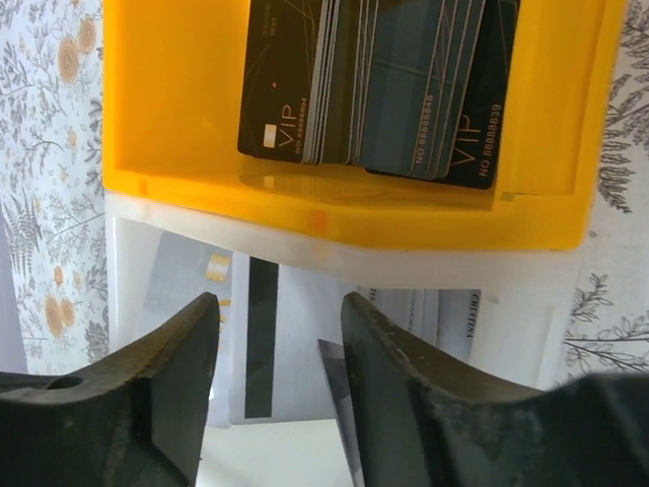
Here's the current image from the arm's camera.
Operator: On which side of the gripper does the floral-patterned table cover at pixel (637, 332) appear in the picture, right or left?
A) left B) right
Robot: B) right
Operator: In the camera image, is the black vip card at pixel (279, 80) up or down from the floral-patterned table cover at pixel (637, 332)?
A) down B) up
Robot: B) up
Operator: select one, left or right: which side of the floral-patterned table cover at pixel (637, 332) is the black vip card at pixel (279, 80) on in the picture?
A) right B) left
Robot: B) left
Operator: Compared with the floral-patterned table cover at pixel (637, 332), is the black vip card at pixel (279, 80) farther from the camera or closer to it?
A) closer B) farther
Robot: B) farther
